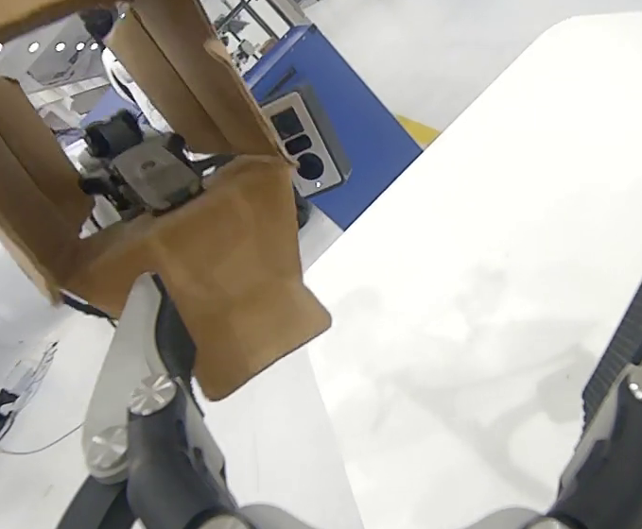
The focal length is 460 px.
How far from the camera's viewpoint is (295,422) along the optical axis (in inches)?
65.74

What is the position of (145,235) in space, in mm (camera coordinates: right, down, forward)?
(-58, -9, 161)

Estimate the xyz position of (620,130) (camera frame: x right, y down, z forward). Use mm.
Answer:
(299, -131, 412)

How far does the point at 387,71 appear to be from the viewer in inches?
139.69

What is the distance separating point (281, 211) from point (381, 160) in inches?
59.04

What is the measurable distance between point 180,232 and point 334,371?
362mm

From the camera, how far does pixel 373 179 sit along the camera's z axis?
5.321ft

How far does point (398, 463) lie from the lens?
1.192 ft

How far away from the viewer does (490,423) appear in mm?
326

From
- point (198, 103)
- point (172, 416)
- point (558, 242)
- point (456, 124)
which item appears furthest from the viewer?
point (456, 124)

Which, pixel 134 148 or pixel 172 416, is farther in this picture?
pixel 134 148

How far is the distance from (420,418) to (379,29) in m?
4.88

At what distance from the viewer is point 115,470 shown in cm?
8.5

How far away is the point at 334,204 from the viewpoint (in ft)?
5.33

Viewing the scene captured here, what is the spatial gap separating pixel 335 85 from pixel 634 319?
4.851 feet

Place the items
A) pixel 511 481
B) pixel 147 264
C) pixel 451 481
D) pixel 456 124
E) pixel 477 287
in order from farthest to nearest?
pixel 456 124 > pixel 477 287 > pixel 451 481 > pixel 511 481 > pixel 147 264

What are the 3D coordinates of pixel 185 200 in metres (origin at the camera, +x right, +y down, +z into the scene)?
(-0.047, -0.022, 0.169)

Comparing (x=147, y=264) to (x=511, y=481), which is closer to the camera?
(x=147, y=264)

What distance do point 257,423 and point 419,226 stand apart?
4.903ft

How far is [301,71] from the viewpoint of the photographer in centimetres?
139.9

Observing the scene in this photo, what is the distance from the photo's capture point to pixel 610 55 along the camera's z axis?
1.633 ft

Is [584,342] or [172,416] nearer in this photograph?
[172,416]

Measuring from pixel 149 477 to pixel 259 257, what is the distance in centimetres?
8.9
